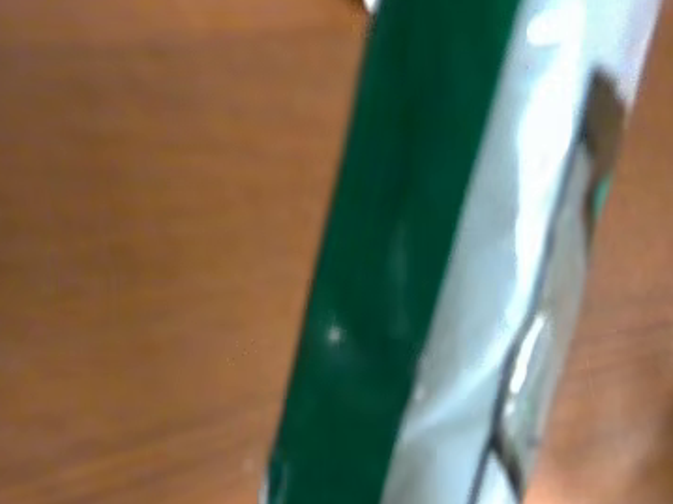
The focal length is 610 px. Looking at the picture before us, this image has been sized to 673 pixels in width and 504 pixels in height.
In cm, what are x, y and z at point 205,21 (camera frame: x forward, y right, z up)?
(41.1, -8.4, 15.1)

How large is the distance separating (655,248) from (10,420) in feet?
1.45

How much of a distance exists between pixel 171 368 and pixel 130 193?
0.351 feet

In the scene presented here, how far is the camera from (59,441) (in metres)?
0.35

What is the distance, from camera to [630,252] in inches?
17.34

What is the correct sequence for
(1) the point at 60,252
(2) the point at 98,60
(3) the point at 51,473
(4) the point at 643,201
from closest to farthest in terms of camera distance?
(3) the point at 51,473, (1) the point at 60,252, (2) the point at 98,60, (4) the point at 643,201

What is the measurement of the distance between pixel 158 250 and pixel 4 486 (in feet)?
0.48

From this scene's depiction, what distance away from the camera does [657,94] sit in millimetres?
475

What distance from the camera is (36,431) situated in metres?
0.34

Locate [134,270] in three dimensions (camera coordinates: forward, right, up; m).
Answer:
(0.372, -0.117, -0.011)

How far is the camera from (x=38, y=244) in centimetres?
36.6

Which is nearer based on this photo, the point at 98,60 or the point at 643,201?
the point at 98,60

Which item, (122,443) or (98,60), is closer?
(122,443)

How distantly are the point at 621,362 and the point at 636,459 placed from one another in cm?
6.9

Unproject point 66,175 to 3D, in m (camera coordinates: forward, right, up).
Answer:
(0.376, -0.156, 0.045)

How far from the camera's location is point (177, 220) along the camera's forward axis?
383mm

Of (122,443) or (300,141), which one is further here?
(300,141)

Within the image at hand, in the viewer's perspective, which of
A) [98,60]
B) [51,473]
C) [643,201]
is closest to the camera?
[51,473]

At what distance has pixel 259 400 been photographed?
371 mm

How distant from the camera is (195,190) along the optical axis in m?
0.39

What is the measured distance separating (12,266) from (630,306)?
0.41 meters

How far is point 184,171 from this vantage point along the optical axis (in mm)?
390

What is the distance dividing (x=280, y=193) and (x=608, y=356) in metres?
0.26
